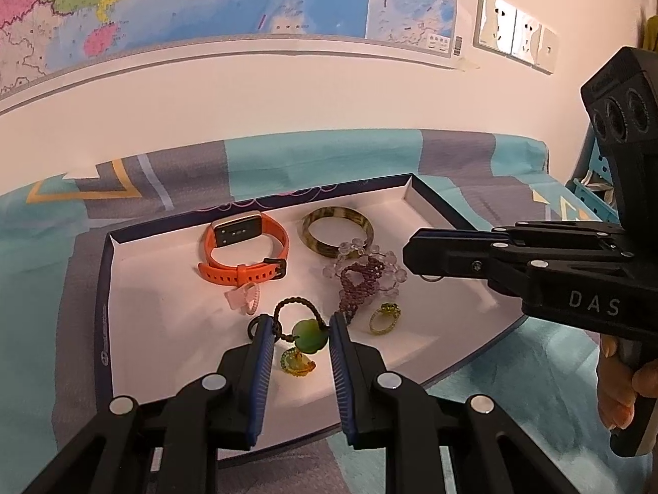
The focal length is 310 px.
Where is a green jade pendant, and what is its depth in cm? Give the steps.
Location: (309, 336)
Edge pixels: (294, 325), (323, 347)
Apparent size = sqrt((323 - 294)**2 + (347 - 325)**2) = 36 px
True size ~ 1.5 cm
Depth = focal length * true size / apparent size = 310 * 1.5 / 36 = 12.9 cm
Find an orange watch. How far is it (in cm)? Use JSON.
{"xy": [233, 229], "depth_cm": 24.3}
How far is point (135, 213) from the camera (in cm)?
30.4
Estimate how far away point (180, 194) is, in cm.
31.4
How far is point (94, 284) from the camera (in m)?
0.210
